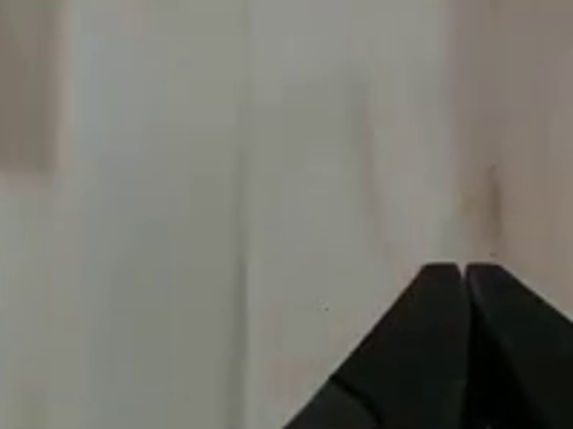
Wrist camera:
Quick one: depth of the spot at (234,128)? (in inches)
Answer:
Roughly 8 inches
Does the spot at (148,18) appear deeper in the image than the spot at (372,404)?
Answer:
Yes
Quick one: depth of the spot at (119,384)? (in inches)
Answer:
Roughly 8 inches
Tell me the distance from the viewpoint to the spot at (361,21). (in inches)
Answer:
Roughly 8 inches
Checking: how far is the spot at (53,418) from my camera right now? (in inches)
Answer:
Roughly 8 inches
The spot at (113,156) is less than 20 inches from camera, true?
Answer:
Yes
